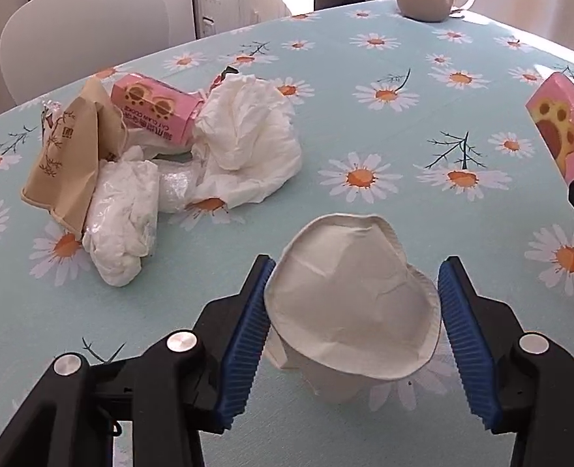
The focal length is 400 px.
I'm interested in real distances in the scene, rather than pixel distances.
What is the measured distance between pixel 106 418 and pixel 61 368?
1.5 centimetres

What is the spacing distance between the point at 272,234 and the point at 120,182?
9.5cm

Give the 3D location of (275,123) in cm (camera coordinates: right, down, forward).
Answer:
(-0.9, -7.3, 26.2)

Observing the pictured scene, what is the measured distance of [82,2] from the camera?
669mm

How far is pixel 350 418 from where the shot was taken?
0.539 ft

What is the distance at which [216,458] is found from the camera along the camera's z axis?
15.4 centimetres

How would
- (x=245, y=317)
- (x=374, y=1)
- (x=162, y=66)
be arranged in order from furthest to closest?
(x=374, y=1) → (x=162, y=66) → (x=245, y=317)

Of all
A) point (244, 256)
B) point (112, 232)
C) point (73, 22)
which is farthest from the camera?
point (73, 22)

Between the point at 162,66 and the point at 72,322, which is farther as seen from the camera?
the point at 162,66

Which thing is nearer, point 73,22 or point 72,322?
point 72,322

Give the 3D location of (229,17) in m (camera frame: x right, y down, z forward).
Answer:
(-0.192, -0.622, 1.061)

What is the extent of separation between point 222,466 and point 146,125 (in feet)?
0.70

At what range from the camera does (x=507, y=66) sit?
0.42 metres

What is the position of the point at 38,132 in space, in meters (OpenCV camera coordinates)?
(-0.260, -0.088, 0.347)

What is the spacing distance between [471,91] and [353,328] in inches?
13.94

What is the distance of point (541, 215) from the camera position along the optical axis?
239 mm

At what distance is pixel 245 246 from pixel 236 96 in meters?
0.10

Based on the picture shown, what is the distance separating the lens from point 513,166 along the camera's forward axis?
0.912 feet

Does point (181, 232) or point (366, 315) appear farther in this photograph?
point (181, 232)

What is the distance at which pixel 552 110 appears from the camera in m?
0.15

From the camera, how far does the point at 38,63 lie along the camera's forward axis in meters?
0.66

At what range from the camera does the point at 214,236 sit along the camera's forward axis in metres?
0.25

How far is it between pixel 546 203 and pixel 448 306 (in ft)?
0.67
